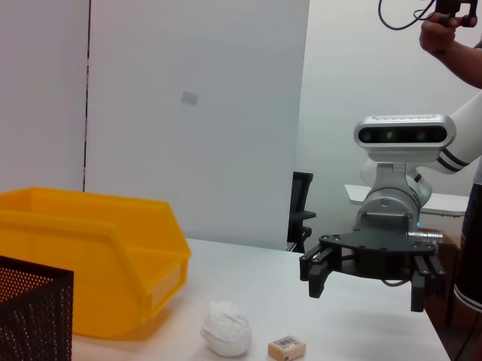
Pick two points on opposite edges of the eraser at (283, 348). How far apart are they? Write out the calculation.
True size ~ 3.7 cm
Opposite edges: (268, 348), (305, 348)
Size in pixels = 305 - 268 = 37 px
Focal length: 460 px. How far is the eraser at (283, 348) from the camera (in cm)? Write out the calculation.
Distance = focal length * true size / size in pixels = 460 * 3.7 / 37 = 46.0 cm
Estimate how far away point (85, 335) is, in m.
0.468
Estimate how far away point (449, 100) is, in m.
2.640
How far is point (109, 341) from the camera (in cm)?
46.0
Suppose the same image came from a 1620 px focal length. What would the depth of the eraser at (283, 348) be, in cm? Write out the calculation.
Distance = focal length * true size / size in pixels = 1620 * 3.7 / 37 = 162.0 cm
